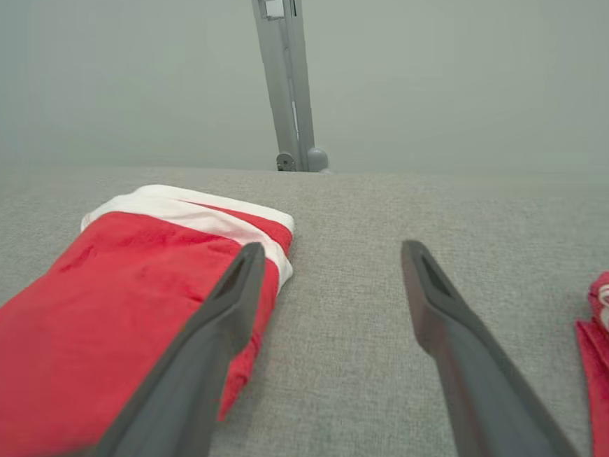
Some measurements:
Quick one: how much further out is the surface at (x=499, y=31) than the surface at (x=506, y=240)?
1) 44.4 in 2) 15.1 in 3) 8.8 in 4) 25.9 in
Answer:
3) 8.8 in
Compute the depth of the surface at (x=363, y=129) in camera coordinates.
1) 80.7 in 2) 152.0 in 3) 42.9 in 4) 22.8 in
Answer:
4) 22.8 in
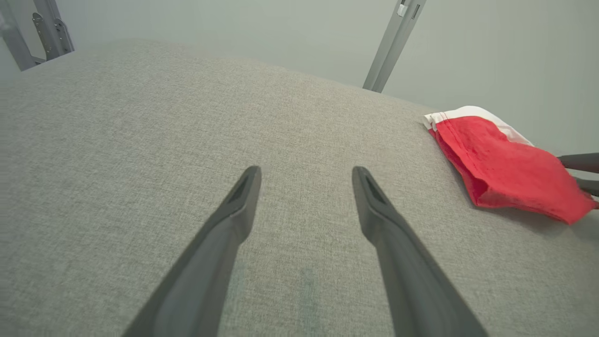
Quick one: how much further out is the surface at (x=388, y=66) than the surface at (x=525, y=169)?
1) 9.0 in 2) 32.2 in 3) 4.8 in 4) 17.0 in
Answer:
4) 17.0 in
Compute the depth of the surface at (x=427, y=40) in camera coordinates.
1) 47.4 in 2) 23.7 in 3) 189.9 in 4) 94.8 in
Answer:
2) 23.7 in
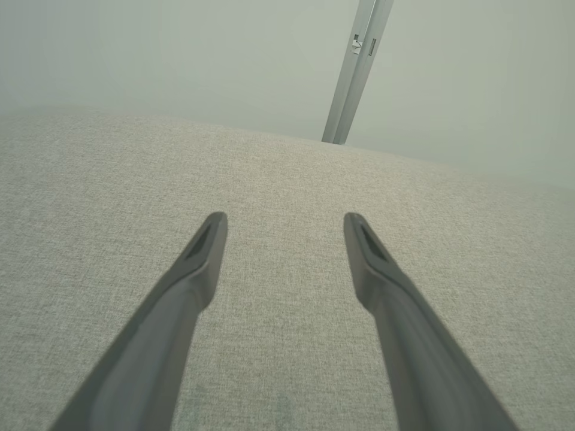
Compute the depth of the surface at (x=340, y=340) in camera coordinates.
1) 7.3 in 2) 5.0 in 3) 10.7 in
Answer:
1) 7.3 in
